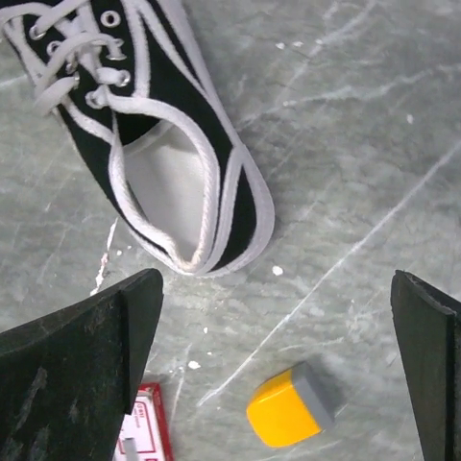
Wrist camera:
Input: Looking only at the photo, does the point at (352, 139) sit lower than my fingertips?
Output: no
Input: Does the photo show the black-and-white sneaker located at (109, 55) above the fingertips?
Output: yes
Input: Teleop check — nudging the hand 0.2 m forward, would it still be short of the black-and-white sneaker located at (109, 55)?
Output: no
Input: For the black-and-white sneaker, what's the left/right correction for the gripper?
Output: 0.086 m to the left
